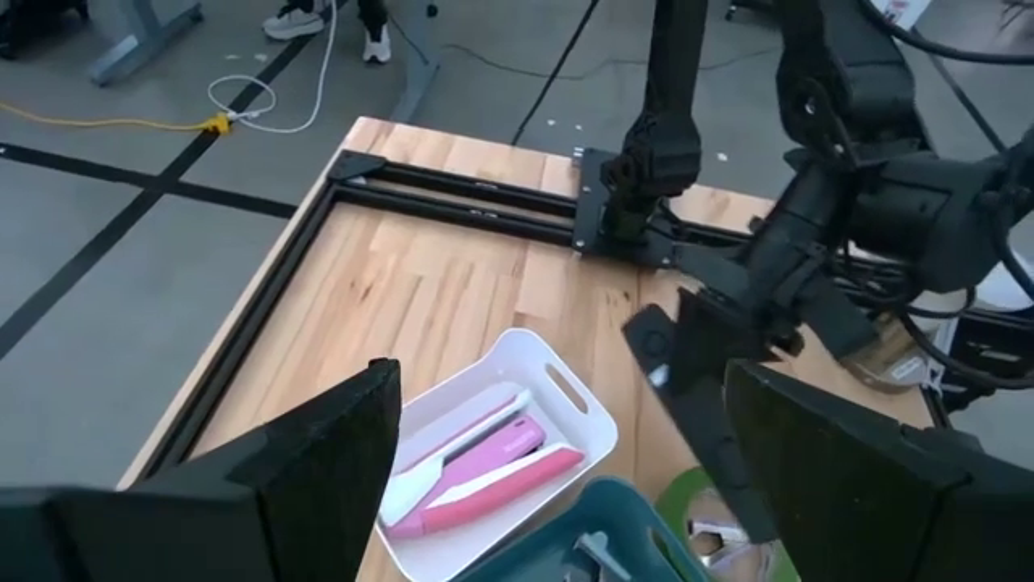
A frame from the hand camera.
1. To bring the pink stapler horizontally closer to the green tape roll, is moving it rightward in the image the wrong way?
no
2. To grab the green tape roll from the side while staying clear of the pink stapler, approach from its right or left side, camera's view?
right
